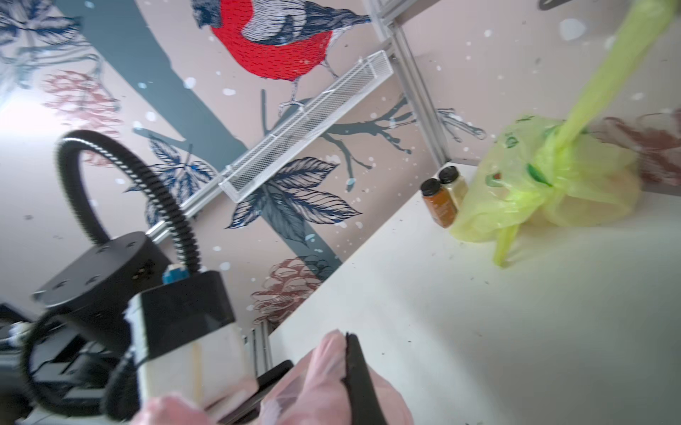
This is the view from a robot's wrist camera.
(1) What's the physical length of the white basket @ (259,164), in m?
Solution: 0.452 metres.
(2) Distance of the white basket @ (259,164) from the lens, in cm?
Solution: 55.1 centimetres.
